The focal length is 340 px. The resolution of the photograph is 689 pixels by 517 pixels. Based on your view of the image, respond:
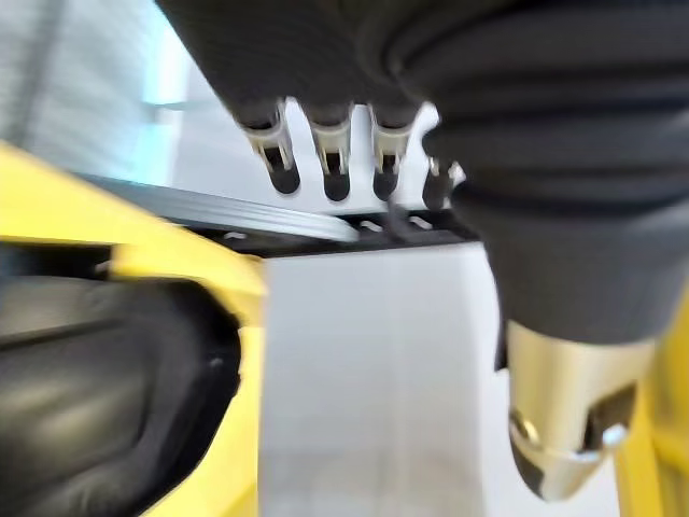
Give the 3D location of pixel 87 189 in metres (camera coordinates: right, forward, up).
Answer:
(-0.092, 0.117, 0.031)

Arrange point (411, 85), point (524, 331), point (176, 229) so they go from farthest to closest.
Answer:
point (176, 229), point (524, 331), point (411, 85)

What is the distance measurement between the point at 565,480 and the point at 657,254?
9.3 cm

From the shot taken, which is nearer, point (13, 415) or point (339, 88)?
point (339, 88)

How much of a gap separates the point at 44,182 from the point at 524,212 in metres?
0.13

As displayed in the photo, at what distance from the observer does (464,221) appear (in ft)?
0.26

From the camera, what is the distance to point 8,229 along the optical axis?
3.69 inches

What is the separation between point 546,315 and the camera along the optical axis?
0.263ft

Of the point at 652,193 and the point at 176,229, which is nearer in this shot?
the point at 652,193

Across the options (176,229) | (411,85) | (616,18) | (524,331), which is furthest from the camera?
(176,229)

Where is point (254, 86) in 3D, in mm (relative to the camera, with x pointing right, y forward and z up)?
(-24, 84, 48)

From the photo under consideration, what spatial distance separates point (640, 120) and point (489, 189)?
25 millimetres

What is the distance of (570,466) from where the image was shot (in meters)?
0.11

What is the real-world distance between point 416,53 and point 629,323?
2.81 inches

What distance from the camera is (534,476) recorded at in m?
0.12

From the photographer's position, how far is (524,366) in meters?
0.10

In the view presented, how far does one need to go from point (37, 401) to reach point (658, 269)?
0.595 feet

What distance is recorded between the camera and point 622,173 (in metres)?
0.05

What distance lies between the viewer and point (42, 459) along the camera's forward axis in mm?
112

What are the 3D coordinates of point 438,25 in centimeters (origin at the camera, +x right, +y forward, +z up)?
(1.3, 5.2, 3.9)

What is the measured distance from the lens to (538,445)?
0.360ft

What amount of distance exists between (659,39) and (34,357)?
0.607ft

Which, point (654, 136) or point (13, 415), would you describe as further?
point (13, 415)
